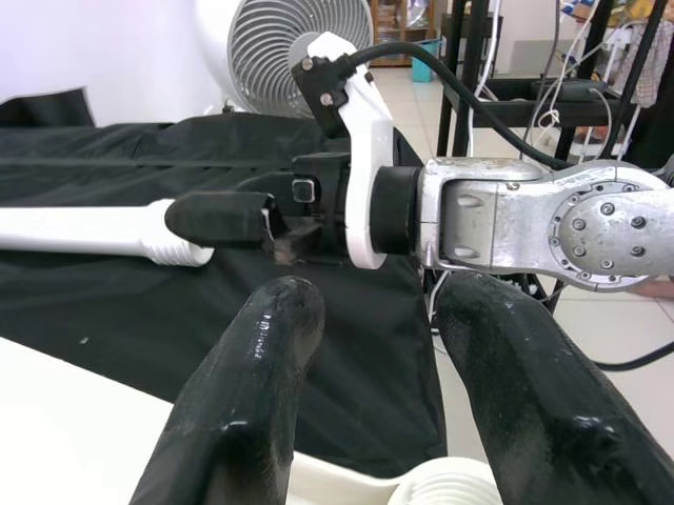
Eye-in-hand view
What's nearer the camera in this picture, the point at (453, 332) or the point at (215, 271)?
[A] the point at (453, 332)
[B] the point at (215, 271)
[A] the point at (453, 332)
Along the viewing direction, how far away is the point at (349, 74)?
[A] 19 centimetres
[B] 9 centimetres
[A] 19 centimetres
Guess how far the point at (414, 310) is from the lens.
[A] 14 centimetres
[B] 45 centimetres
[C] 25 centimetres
[C] 25 centimetres
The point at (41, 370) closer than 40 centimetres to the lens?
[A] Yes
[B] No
[A] Yes
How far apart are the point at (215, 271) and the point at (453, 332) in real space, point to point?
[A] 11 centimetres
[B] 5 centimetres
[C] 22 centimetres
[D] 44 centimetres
[C] 22 centimetres
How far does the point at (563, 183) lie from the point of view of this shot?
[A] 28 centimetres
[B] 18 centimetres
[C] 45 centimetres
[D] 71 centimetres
[B] 18 centimetres
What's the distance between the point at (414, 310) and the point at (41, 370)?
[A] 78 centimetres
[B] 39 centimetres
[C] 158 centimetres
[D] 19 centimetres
[D] 19 centimetres
